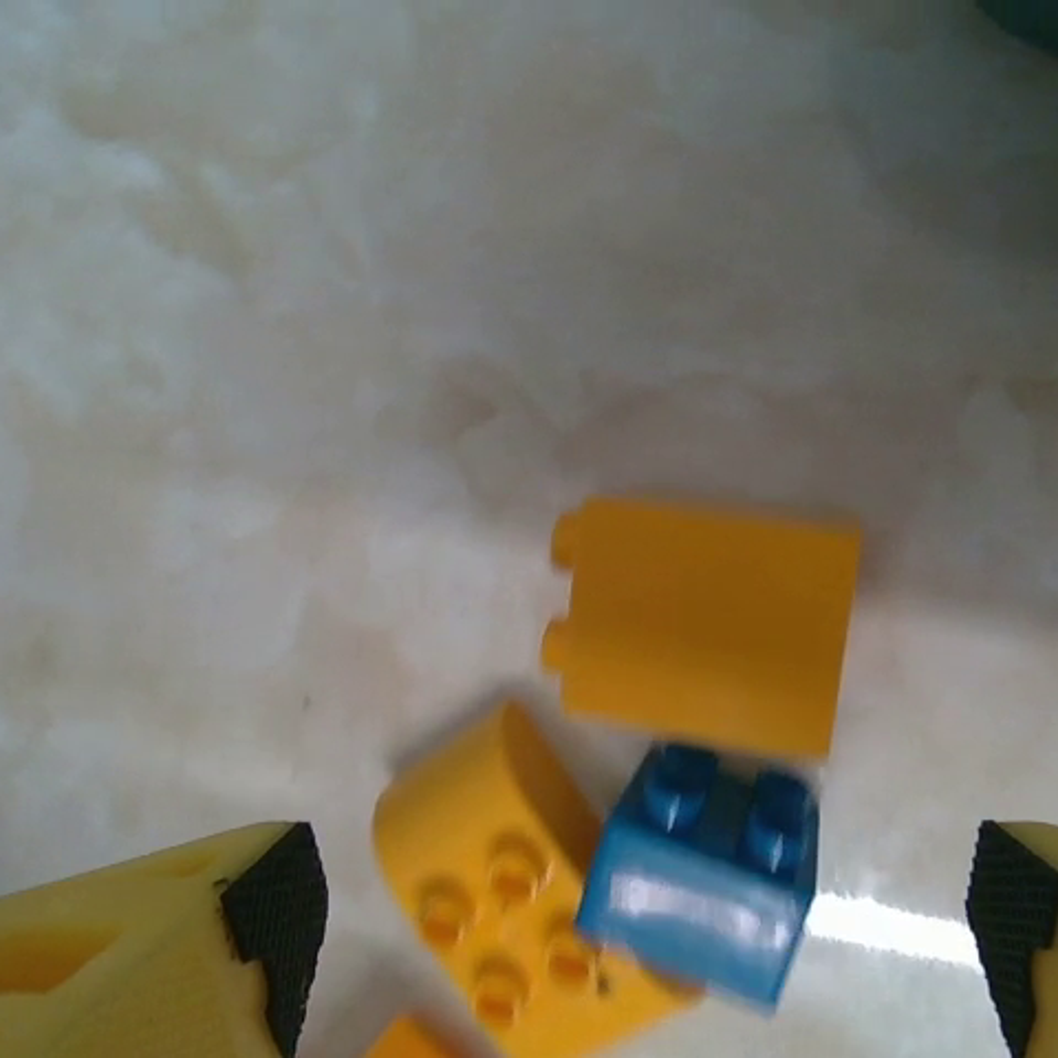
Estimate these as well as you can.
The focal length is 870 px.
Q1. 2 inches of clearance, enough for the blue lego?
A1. Yes.

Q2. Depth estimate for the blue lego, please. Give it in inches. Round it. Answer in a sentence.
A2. The camera sees the blue lego at a depth of 5 inches.

